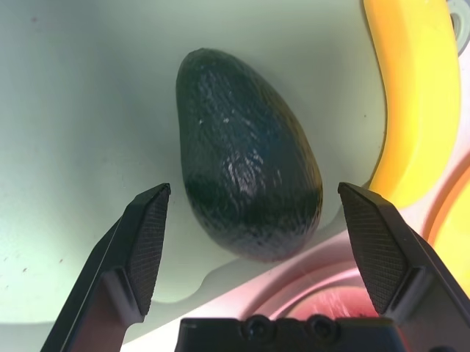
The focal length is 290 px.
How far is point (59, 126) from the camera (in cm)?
11.3
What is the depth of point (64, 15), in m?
0.101
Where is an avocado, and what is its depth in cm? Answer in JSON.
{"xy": [249, 154], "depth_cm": 10.8}
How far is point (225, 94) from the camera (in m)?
0.111
